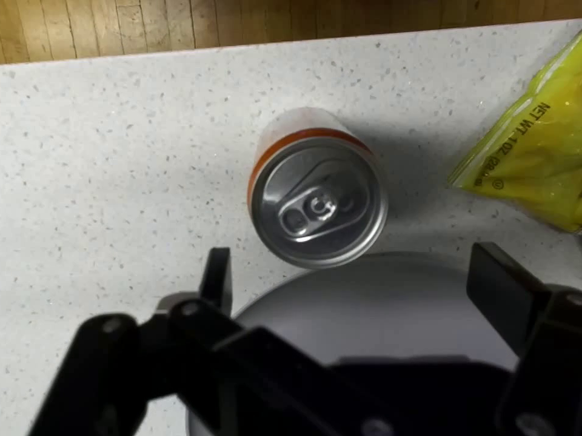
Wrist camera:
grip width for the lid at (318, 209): 53 millimeters
